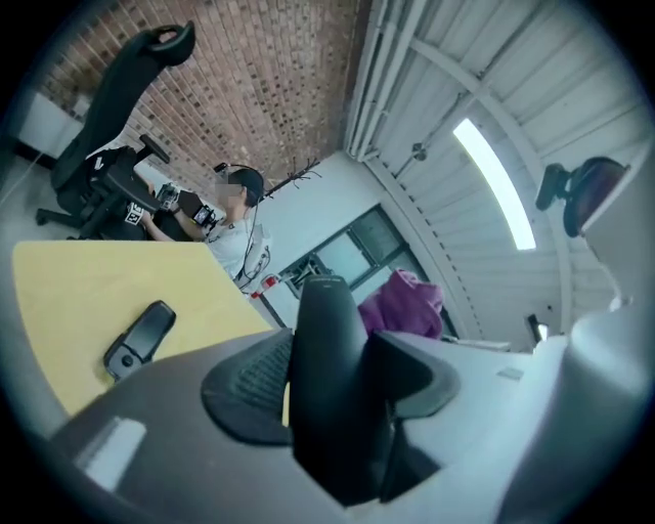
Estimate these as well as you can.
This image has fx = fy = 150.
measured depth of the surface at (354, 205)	2.37m
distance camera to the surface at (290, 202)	2.29m
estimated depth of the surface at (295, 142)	1.64m
